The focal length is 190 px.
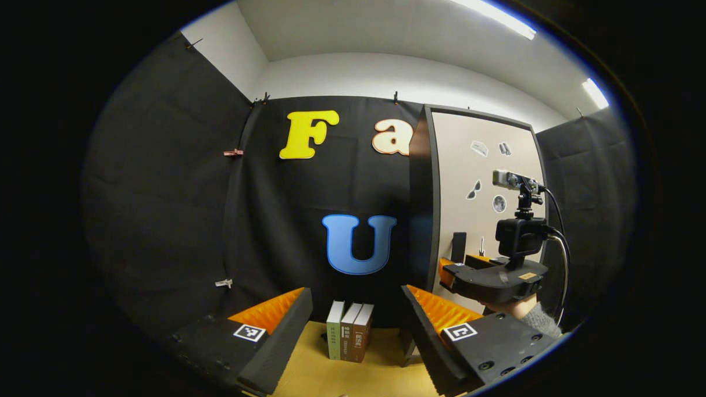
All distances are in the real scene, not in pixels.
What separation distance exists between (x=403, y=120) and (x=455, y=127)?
588mm

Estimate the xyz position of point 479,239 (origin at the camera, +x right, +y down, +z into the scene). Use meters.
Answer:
(0.308, 0.113, 0.368)

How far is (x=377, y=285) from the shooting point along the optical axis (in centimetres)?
79.1

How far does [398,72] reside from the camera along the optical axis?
1063 millimetres

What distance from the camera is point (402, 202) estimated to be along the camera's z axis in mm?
851

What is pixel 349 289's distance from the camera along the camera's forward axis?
78.5cm

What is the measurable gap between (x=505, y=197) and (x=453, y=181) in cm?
16.6

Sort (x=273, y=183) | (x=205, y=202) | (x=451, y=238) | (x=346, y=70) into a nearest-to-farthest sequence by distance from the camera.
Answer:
(x=451, y=238) → (x=205, y=202) → (x=273, y=183) → (x=346, y=70)

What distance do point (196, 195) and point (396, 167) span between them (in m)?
0.915

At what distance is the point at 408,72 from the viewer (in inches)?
41.86

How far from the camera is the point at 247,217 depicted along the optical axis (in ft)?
2.609

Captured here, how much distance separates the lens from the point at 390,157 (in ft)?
2.899

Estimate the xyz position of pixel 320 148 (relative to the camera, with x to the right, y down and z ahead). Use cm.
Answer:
(-16.3, -28.2, 88.3)

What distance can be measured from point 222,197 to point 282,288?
56.7cm

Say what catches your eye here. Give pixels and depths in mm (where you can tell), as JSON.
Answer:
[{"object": "handle", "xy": [458, 247], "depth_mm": 348}, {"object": "cabinet", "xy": [477, 164], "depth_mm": 392}, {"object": "yellow wooden table", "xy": [327, 385]}]

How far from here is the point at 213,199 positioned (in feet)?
2.186

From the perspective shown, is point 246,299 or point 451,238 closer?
point 451,238
